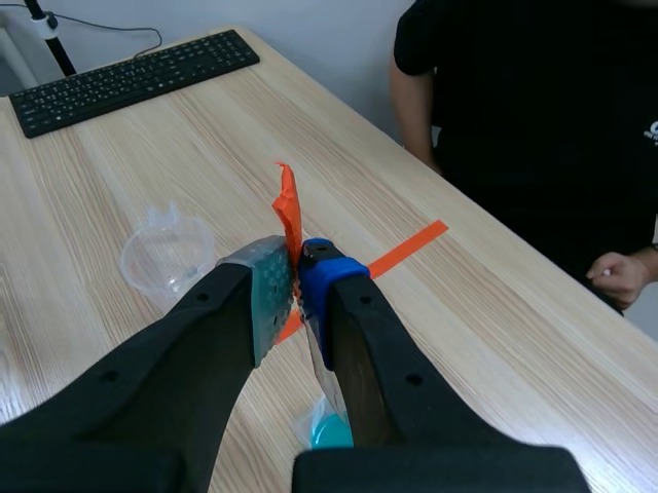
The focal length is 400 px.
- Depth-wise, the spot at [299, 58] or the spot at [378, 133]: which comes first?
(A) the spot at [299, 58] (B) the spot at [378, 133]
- B
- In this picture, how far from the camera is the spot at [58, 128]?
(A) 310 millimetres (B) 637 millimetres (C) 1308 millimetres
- B
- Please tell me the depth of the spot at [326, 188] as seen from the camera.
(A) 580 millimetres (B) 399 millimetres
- A
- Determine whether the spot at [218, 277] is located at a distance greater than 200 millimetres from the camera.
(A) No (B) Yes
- A
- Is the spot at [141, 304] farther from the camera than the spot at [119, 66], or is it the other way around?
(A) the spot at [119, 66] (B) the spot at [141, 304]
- A
